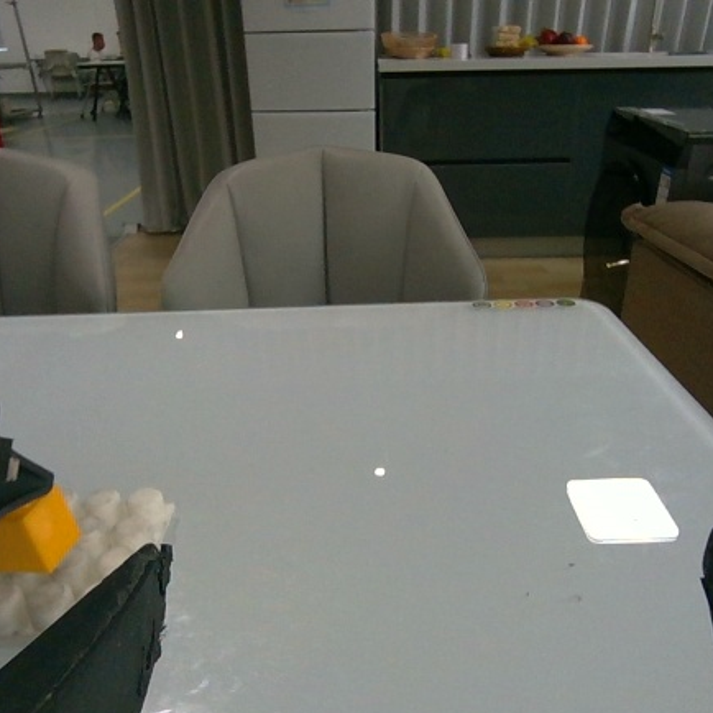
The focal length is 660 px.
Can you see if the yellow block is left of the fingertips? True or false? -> True
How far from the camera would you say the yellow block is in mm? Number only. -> 374
